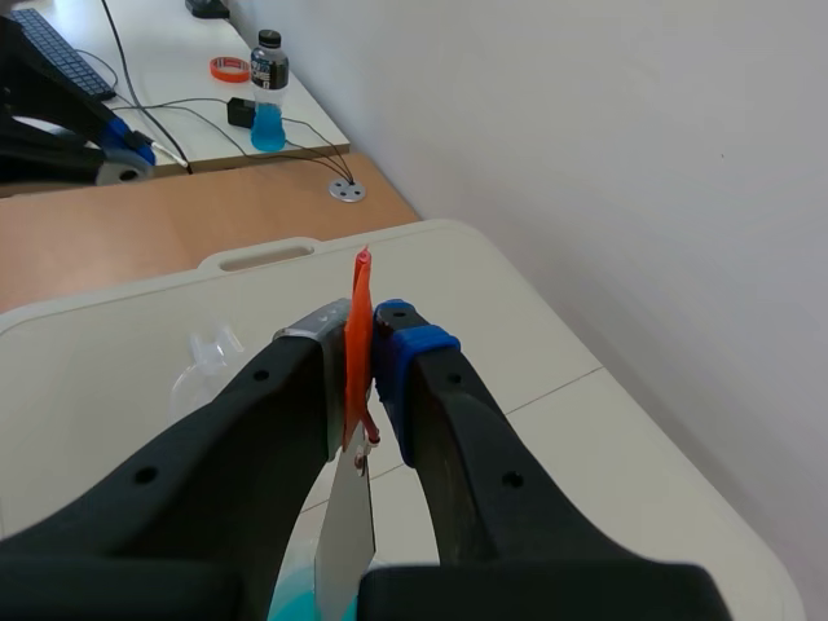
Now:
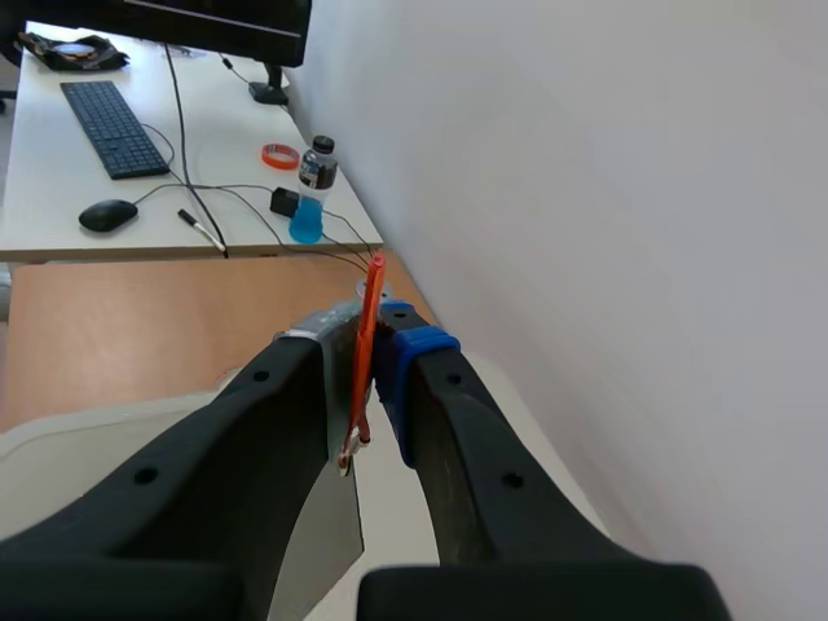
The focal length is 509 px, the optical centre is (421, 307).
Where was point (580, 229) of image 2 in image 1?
[540, 79]
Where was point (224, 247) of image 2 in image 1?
[187, 163]
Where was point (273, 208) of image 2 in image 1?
[231, 121]
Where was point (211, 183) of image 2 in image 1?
[162, 101]
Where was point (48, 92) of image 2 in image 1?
out of view
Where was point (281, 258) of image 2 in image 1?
[247, 168]
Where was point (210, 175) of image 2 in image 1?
[159, 94]
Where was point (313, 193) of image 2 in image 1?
[269, 95]
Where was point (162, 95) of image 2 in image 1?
[93, 20]
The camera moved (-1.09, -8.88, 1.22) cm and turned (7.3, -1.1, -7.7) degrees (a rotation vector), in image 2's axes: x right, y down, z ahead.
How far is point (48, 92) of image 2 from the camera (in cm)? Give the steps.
In image 1: out of view, so can't triangulate
Depth: about 113.9 cm
